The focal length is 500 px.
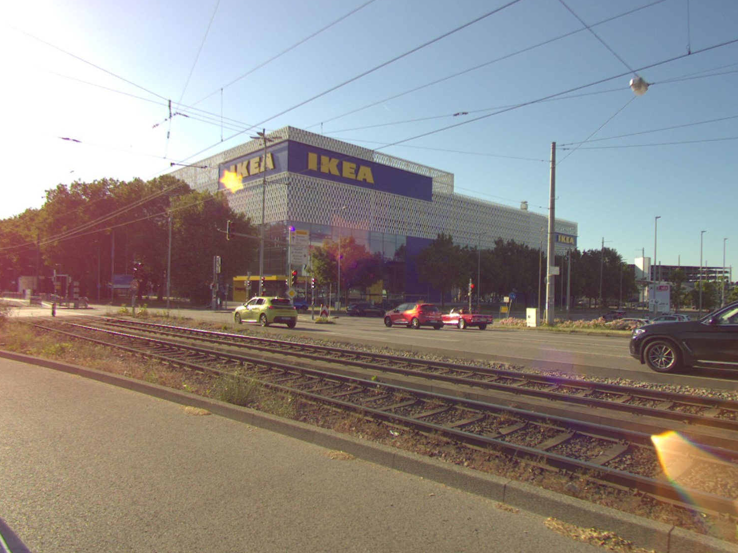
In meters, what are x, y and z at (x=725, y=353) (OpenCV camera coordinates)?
(7.10, 1.50, 9.61)

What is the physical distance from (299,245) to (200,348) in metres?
21.0

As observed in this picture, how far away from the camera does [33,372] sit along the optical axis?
8525 mm

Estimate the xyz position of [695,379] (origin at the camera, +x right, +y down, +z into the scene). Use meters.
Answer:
(6.07, 1.86, 8.98)

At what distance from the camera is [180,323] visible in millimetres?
26824

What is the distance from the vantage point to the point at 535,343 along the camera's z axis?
655 inches

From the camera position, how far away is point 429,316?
87.9 feet

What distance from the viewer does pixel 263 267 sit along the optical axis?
134 feet

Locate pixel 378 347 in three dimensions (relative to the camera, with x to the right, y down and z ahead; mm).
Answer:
(303, 2121, 15144)

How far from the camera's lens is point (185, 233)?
70.7 metres

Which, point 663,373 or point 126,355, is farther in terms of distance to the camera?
point 126,355

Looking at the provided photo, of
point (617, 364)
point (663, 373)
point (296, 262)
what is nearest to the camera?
point (663, 373)

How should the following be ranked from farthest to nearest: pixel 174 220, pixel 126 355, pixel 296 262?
pixel 174 220 > pixel 296 262 > pixel 126 355

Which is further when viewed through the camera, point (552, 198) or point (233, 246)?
point (233, 246)

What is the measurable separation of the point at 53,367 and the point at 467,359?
8.87m

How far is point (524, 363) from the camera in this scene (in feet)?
37.6

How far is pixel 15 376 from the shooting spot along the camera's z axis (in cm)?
823

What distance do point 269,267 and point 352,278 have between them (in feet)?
128

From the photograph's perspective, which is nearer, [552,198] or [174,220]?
[552,198]

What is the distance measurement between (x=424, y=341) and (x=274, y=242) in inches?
802

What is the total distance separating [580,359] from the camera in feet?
39.1

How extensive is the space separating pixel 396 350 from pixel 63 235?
82210 millimetres

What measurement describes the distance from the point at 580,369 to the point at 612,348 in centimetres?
525
